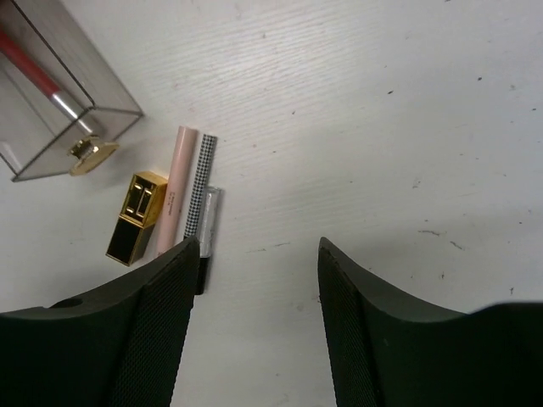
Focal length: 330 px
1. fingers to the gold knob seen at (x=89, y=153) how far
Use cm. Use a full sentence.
From the fingertips, the distance to the gold knob seen at (x=89, y=153) comes to 15.5 centimetres.
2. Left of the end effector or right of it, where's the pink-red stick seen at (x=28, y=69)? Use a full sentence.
The lateral correction needed for the pink-red stick seen at (x=28, y=69) is to the left.
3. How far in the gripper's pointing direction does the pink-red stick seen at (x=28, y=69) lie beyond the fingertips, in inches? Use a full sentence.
Looking down the gripper's axis, the fingertips are behind the pink-red stick seen at (x=28, y=69) by 6.4 inches.
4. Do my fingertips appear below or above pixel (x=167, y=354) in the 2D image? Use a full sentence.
In the 2D image, the fingertips are above pixel (x=167, y=354).
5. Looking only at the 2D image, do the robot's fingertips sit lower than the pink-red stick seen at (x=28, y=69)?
Yes.
